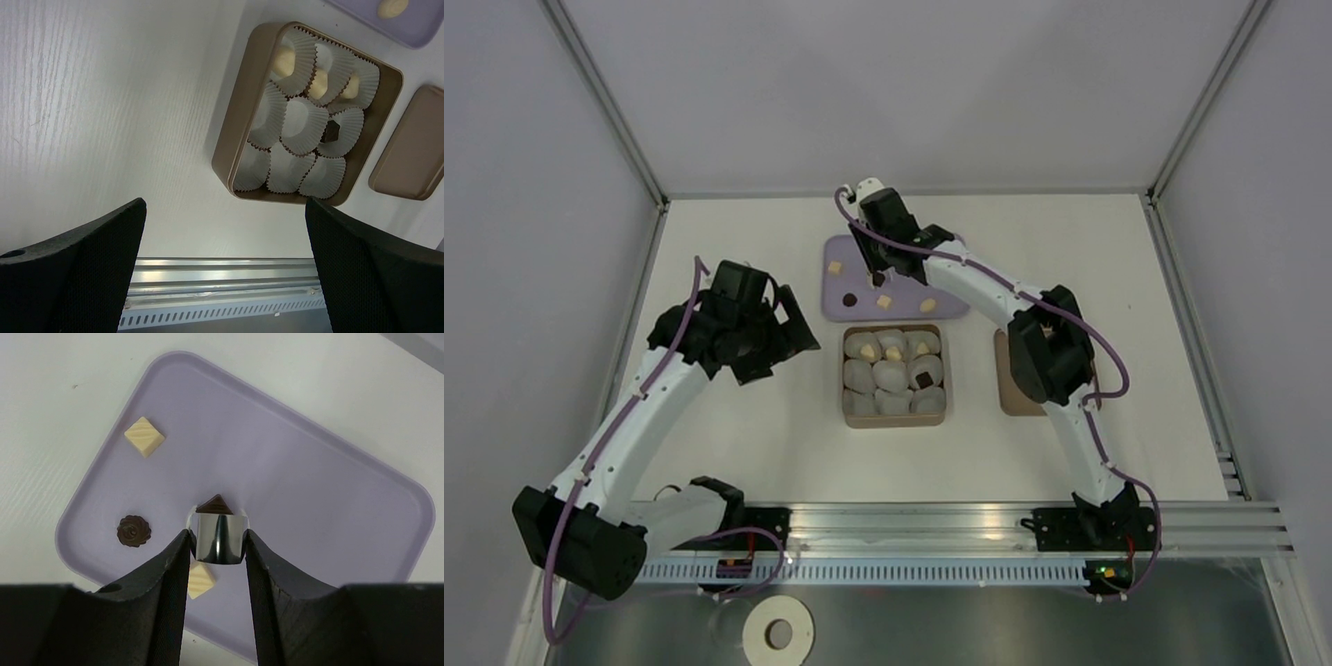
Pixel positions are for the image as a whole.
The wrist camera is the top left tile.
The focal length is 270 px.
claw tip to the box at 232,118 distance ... 16.4 centimetres
